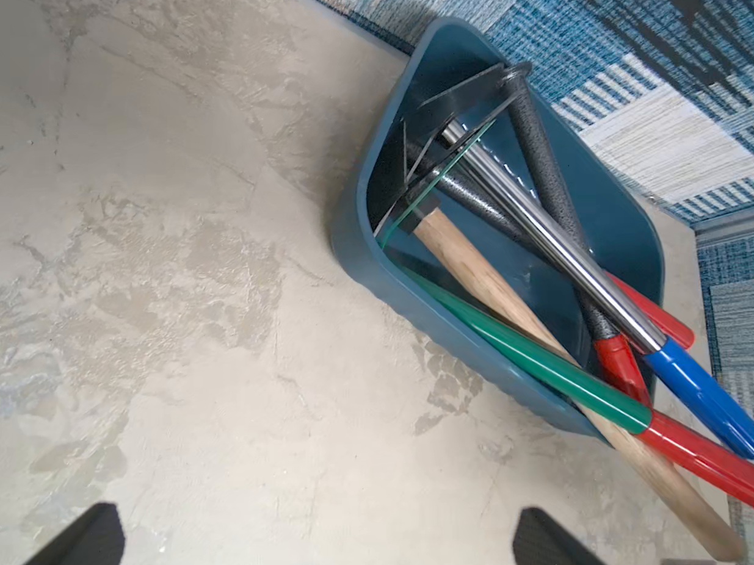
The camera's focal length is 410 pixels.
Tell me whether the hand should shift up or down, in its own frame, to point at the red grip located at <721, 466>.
down
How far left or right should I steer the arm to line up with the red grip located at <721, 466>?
28.7cm right
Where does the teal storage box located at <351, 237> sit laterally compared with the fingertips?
2.0cm right
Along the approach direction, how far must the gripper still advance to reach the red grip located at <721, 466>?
14.8cm
